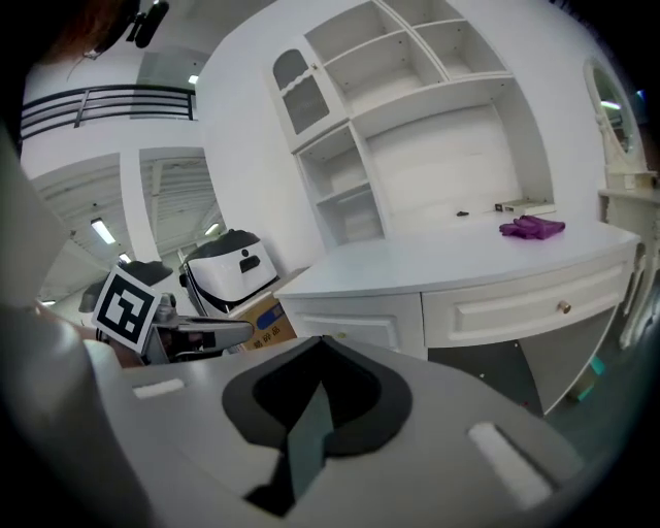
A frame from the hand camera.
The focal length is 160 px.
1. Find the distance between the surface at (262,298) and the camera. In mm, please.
roughly 700 mm
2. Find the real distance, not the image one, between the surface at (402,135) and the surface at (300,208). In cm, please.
roughly 71.1 cm
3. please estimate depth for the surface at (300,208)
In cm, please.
roughly 97.4 cm
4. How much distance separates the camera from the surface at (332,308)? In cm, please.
roughly 35.8 cm
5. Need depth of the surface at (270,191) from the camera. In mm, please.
roughly 1050 mm
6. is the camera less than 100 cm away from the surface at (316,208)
yes
